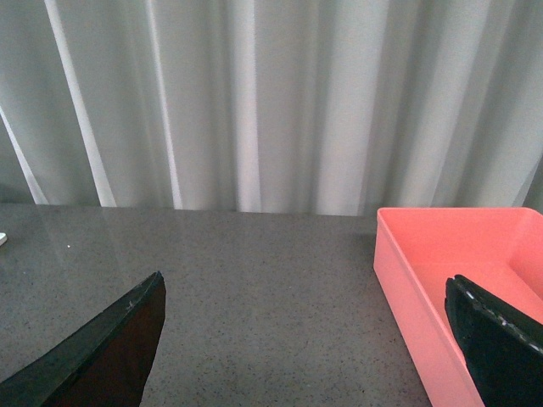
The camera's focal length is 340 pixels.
<question>In this picture, how far from the camera is the desktop seen at (255,288) (cm)? Reply in plain English.</question>
<answer>From the look of it, the desktop seen at (255,288) is 50.8 centimetres from the camera.</answer>
<question>Say the depth of the spot at (214,137). Report lengths in cm. Reply in plain English.</question>
<answer>The estimated depth of the spot at (214,137) from the camera is 67.1 centimetres.</answer>
<question>Does the spot at (119,141) fall at a range of less than 40 centimetres from the camera?</question>
<answer>no</answer>
<question>The spot at (150,319) or the spot at (400,14), which one's closer? Reply in plain English.</question>
<answer>Looking at the spot at (400,14) and the spot at (150,319), what sits nearer the lens is the spot at (150,319).</answer>
<question>Seen from the camera, which is farther off, the spot at (130,325) or the spot at (186,108)? Reply in plain English.</question>
<answer>In terms of distance to the camera, between the spot at (130,325) and the spot at (186,108) the larger belongs to the spot at (186,108).</answer>
<question>Tell me the distance between the camera and the spot at (87,326). Report lengths in cm. Reply in plain English.</question>
<answer>The spot at (87,326) appears at a camera distance of 7.4 centimetres.</answer>
<question>How far is the spot at (119,141) located from the desktop seen at (255,288) (cm)? Reply in plain English.</question>
<answer>Between the spot at (119,141) and the desktop seen at (255,288), the distance is 40.6 centimetres.</answer>
